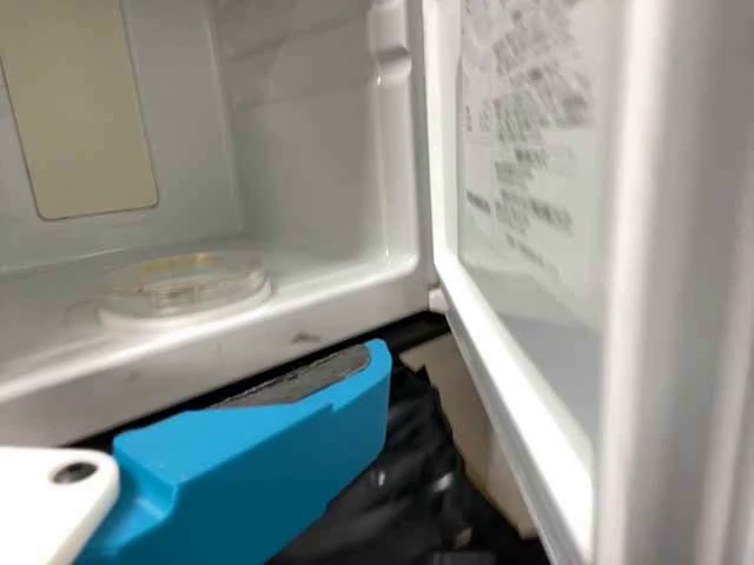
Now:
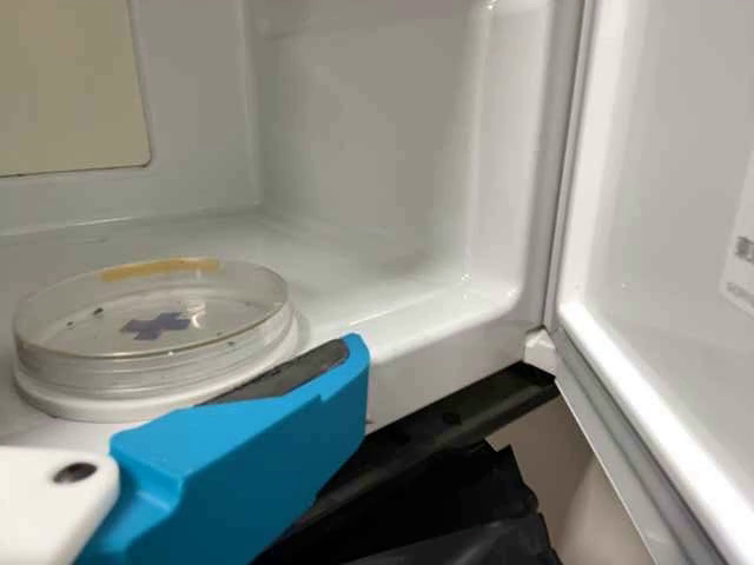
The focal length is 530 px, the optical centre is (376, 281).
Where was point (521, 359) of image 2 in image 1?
[427, 308]
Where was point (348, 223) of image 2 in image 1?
[307, 233]
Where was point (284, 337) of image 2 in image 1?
[263, 285]
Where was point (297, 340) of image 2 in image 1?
[271, 291]
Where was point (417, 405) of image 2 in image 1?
[352, 330]
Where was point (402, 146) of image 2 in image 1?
[337, 173]
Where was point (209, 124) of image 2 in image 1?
[200, 172]
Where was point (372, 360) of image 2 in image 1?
[318, 297]
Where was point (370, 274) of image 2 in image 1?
[322, 262]
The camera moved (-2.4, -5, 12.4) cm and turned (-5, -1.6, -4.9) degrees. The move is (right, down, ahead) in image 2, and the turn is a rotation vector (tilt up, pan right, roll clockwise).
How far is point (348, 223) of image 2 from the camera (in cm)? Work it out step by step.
In image 1: (307, 233)
Lens distortion: small
With the camera's turn undone = (307, 233) rotated by (5, 1.6, 4.9) degrees = (328, 181)
Parallax in y = 181 − 223 = -42 px
Pixels from centre = 181 − 281 = -100 px
Depth = (focal length × move down − pixels from centre × move ahead) / parallax = (530 × (-5) − (-100) × 12.4) / (-42) = (-2650 − (-1240)) / (-42) = -1410 / (-42) = 33.6 cm
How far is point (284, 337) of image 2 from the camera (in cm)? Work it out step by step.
In image 1: (263, 285)
Lens distortion: small
With the camera's turn undone = (263, 285) rotated by (5, 1.6, 4.9) degrees = (280, 230)
Parallax in y = 230 − 337 = -107 px
Pixels from centre = 230 − 281 = -51 px
Depth = (focal length × move down − pixels from centre × move ahead) / parallax = (530 × (-5) − (-51) × 12.4) / (-107) = (-2650 − (-632.4)) / (-107) = -2017.6 / (-107) = 18.9 cm
